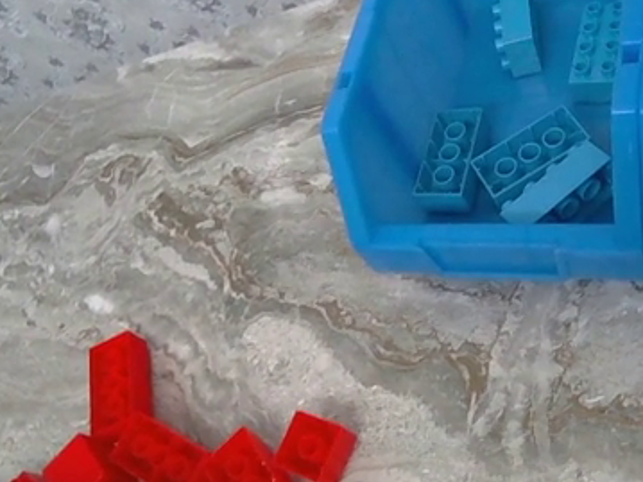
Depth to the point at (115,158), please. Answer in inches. about 24.3 in
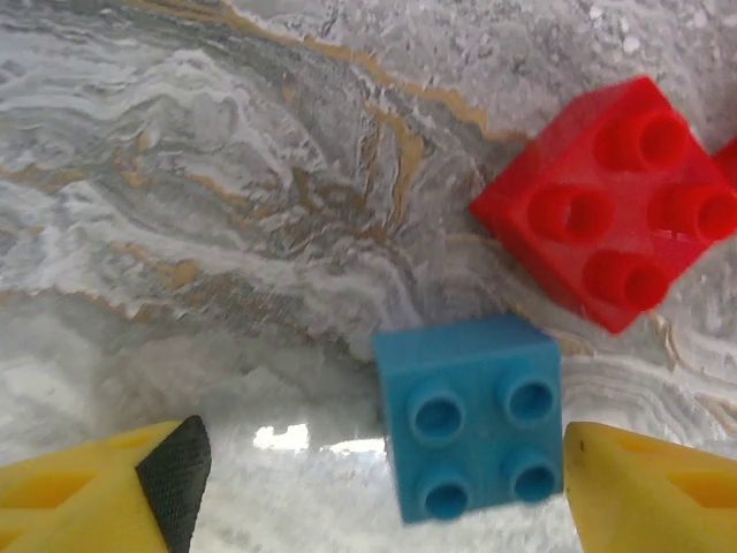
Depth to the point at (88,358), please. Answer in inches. about 3.5 in
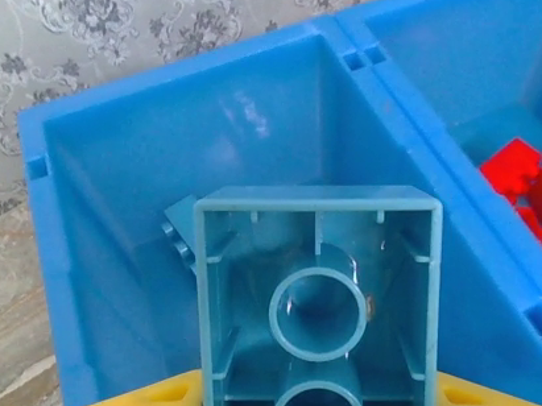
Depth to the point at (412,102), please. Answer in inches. about 8.5 in
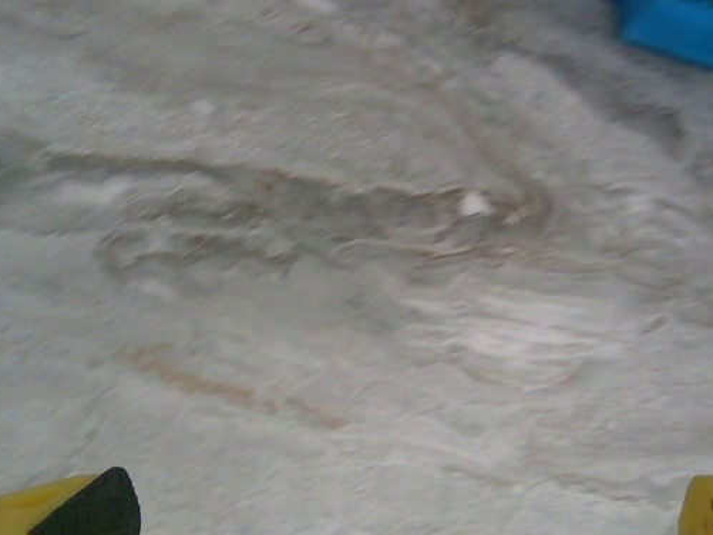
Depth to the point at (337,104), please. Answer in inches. about 14.5 in
